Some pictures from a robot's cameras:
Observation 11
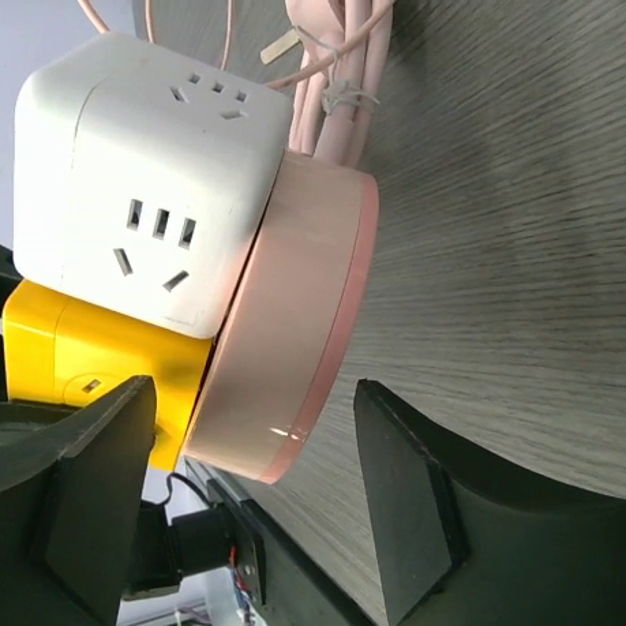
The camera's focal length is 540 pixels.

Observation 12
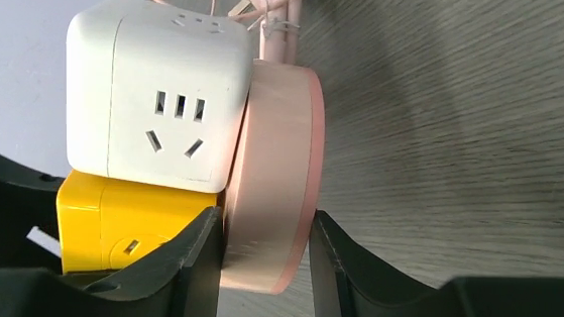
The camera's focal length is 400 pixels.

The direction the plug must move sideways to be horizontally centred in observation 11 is right.
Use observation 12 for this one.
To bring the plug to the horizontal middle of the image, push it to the right.
